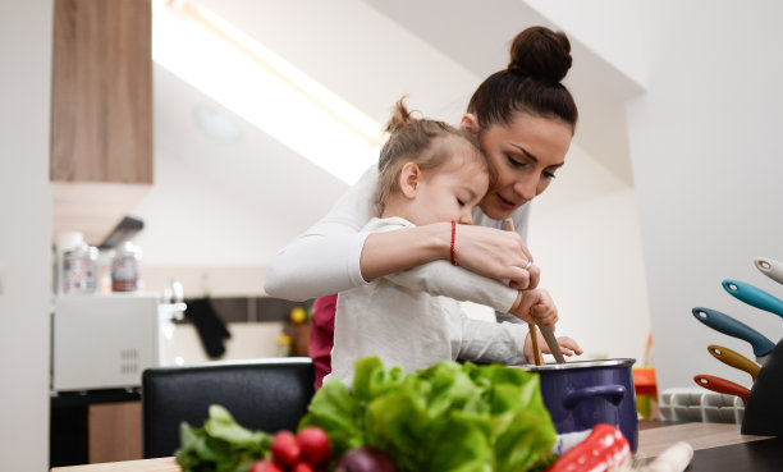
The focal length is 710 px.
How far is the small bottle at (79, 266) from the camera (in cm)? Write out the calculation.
Edges: (83, 244), (83, 293)
Real size ≈ 16.7 cm
Size in the image = 293 - 244 = 49 px
Distance = focal length * real size / size in the image = 710 * 16.7 / 49 = 242.0 cm
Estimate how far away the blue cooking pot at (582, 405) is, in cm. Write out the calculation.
Edges: (525, 368), (633, 368)
Real size ≈ 8.9 cm
Size in the image = 633 - 525 = 108 px
Distance = focal length * real size / size in the image = 710 * 8.9 / 108 = 58.5 cm
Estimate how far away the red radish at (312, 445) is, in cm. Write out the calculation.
Edges: (314, 426), (314, 467)
Real size ≈ 2.1 cm
Size in the image = 467 - 426 = 41 px
Distance = focal length * real size / size in the image = 710 * 2.1 / 41 = 36.4 cm
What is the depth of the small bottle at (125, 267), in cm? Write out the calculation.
Edges: (125, 242), (125, 292)
Real size ≈ 18.5 cm
Size in the image = 292 - 242 = 50 px
Distance = focal length * real size / size in the image = 710 * 18.5 / 50 = 262.7 cm
